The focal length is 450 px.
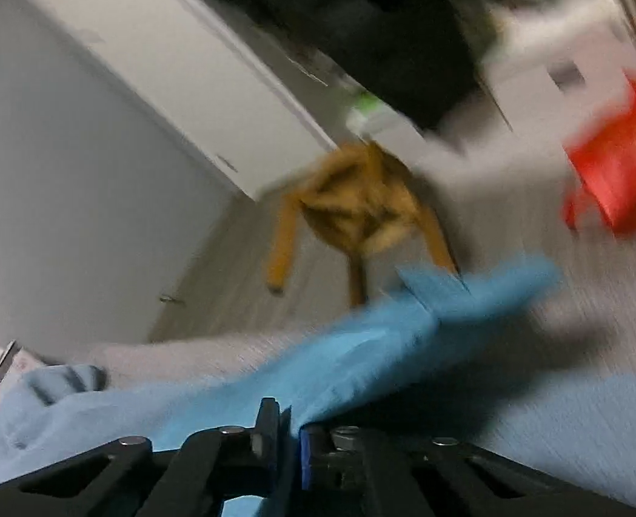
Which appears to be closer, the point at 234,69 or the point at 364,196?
the point at 364,196

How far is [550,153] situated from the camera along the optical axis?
1.330 meters

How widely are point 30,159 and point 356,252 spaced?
5.476 feet

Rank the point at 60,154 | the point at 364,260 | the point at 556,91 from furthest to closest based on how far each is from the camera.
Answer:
the point at 60,154 → the point at 364,260 → the point at 556,91

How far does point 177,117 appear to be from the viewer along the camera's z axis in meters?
2.451

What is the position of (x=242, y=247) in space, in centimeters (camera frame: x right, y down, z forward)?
(-37.3, -5.5, 227.7)

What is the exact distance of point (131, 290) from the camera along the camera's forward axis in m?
2.158

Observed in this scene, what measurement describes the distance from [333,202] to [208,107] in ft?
4.181

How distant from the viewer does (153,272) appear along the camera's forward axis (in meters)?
2.273

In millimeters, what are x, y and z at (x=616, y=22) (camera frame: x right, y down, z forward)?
(818, -663, 933)

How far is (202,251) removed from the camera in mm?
2524

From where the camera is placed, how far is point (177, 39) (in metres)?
2.062

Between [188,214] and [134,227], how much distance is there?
13.96 inches

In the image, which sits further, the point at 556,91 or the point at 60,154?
the point at 60,154

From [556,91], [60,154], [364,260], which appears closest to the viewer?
[556,91]

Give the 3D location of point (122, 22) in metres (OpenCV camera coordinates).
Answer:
(-1.006, -1.284, 2.058)

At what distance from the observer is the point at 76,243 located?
2.012 metres

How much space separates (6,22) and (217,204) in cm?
177.9

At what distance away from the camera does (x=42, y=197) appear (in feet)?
6.366

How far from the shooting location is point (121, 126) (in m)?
2.355

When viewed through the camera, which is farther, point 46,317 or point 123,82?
point 123,82

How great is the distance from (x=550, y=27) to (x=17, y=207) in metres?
2.259

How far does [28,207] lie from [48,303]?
48.2 cm
